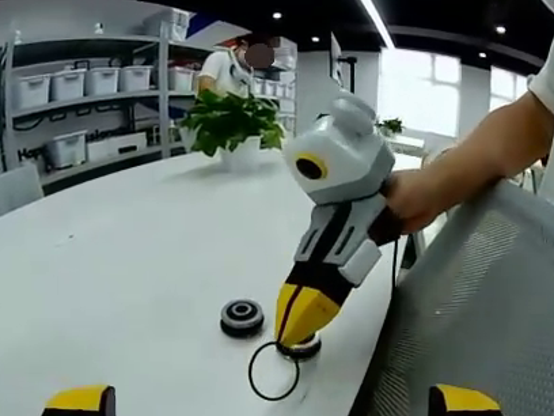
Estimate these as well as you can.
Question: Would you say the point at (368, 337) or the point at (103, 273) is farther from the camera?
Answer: point at (103, 273)

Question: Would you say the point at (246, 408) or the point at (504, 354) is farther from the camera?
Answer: point at (246, 408)

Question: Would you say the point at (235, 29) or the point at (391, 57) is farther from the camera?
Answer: point at (391, 57)

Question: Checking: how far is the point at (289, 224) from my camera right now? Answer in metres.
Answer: 0.540

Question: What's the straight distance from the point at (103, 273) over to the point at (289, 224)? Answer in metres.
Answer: 0.337

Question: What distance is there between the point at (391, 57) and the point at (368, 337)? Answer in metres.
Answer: 5.869

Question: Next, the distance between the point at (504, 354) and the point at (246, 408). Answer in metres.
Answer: 0.196

